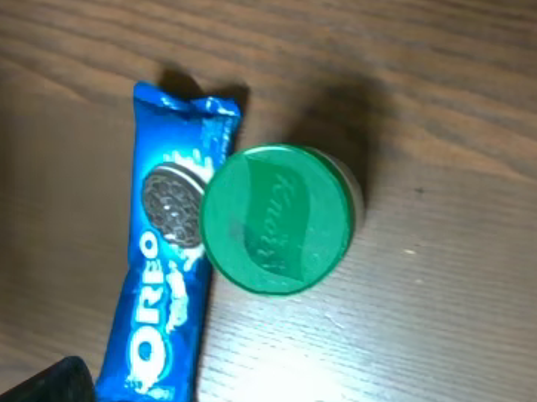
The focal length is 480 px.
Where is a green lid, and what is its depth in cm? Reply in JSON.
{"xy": [278, 215], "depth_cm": 20.1}
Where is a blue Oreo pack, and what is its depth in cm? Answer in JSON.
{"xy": [186, 129], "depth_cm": 26.4}
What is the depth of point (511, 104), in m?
0.264
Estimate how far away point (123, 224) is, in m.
0.303
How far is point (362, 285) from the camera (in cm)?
28.5
